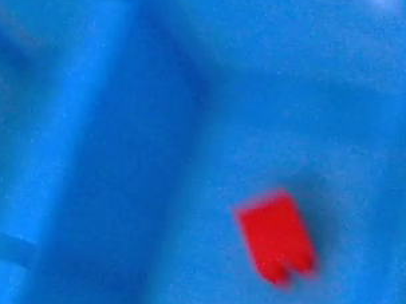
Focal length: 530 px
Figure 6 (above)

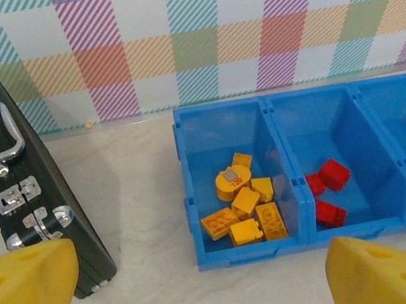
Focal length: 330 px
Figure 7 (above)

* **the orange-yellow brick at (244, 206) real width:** 3 centimetres
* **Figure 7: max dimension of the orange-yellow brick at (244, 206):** 5 centimetres
